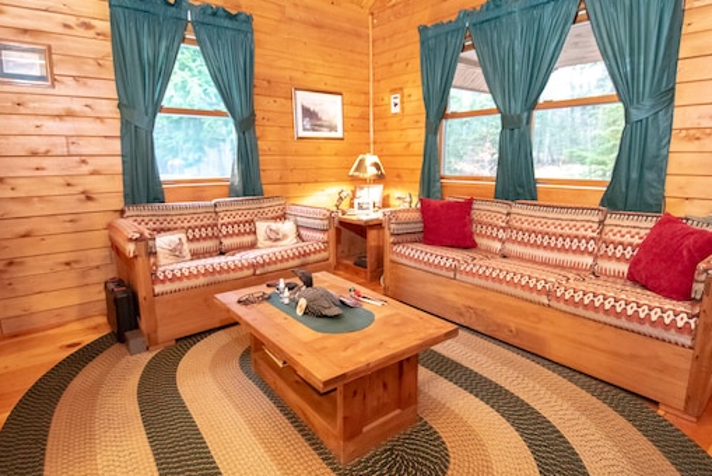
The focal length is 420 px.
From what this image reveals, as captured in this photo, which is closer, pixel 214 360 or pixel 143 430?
pixel 143 430

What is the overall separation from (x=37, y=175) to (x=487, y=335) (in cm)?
316

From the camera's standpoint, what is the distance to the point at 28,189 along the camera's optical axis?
285 centimetres

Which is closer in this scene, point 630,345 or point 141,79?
point 630,345

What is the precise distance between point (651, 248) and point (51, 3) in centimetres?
396

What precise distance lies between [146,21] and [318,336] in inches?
110

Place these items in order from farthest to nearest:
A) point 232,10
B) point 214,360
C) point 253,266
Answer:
point 232,10
point 253,266
point 214,360

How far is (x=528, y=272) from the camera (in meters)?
2.53

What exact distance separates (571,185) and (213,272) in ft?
8.56

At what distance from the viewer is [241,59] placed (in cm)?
354

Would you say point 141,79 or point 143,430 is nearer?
point 143,430

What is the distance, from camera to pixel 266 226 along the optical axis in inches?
137

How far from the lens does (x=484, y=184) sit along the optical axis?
364 cm

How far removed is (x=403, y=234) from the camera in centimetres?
335

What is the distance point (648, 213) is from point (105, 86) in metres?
3.73

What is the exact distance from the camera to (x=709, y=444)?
1.72m

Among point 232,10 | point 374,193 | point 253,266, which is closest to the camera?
point 253,266

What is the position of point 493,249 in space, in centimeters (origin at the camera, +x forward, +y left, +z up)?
(316, -104, -9)

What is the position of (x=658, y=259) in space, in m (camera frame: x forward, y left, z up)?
(2.14, -1.55, -0.11)

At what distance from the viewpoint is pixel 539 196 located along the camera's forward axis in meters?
3.26

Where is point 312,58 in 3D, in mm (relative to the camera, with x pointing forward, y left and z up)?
(4048, 417, 1746)

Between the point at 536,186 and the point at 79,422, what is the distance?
3.19 metres

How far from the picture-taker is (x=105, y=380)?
2.28 meters
